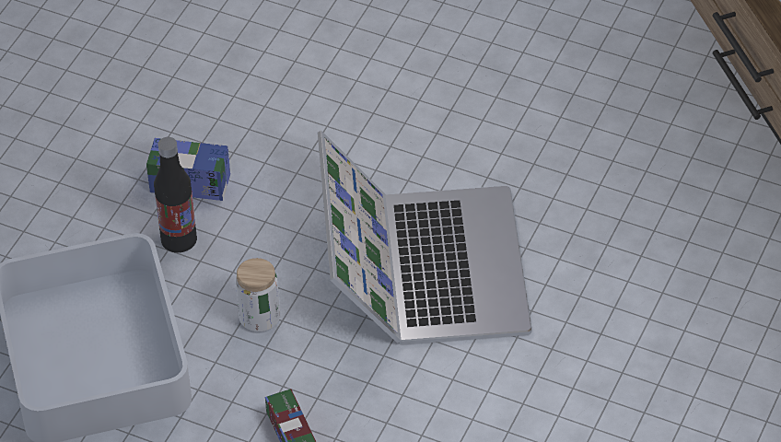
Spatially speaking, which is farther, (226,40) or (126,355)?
(226,40)

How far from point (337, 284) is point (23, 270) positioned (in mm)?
537

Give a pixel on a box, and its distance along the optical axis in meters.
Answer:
[198, 167], 4.370 meters

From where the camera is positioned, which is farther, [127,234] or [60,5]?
[60,5]

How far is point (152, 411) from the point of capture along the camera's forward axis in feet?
13.426

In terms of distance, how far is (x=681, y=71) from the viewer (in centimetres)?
459.6

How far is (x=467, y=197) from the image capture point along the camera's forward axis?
172.96 inches

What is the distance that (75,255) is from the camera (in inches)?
167.31

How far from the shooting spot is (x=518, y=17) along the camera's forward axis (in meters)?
4.693

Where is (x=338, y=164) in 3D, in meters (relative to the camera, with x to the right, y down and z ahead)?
(-0.085, -0.092, 4.275)

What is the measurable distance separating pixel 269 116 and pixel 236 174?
0.145m

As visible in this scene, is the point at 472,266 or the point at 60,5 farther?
the point at 60,5

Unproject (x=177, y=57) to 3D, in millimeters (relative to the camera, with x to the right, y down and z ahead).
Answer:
(-376, -288, 4643)

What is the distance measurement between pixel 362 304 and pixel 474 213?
344 millimetres

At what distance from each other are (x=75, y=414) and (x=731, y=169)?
1193 millimetres

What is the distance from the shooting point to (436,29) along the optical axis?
15.343 ft

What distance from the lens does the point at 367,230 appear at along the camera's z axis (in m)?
4.265

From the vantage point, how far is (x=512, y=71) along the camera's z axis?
15.106 ft

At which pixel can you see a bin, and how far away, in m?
[92, 338], 4.220 m
